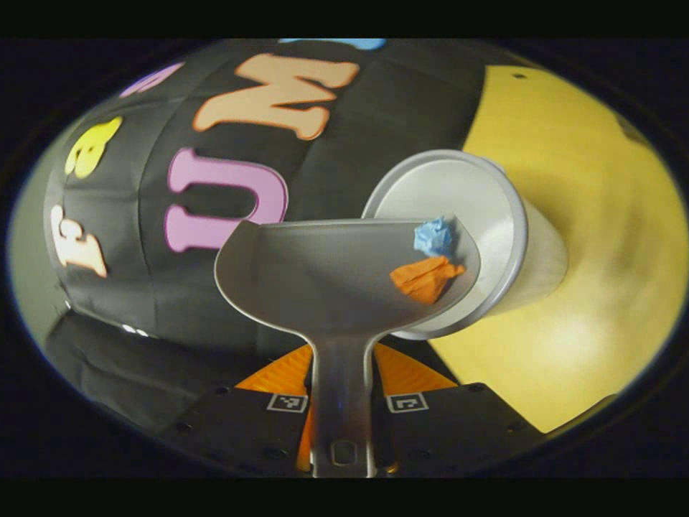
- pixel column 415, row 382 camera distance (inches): 3.4
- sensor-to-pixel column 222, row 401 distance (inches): 2.4
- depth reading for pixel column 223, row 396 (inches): 2.5
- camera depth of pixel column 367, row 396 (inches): 3.3
